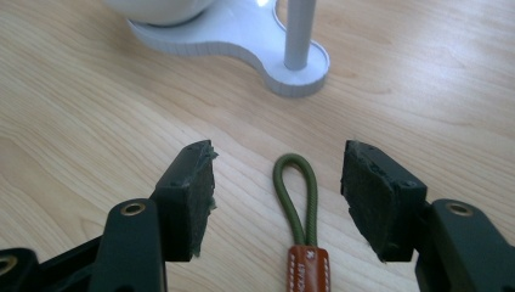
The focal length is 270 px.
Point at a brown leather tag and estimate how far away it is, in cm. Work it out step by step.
Position in the image: (307, 274)
Edge pixels: (288, 268), (328, 268)
Span in pixels = 328 − 288 = 40 px
Physical span ≈ 2.3 cm
Depth = focal length × physical span / span in pixels = 270 × 2.3 / 40 = 15.5 cm
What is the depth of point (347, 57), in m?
0.246
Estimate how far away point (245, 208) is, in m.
0.183
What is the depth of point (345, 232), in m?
0.173
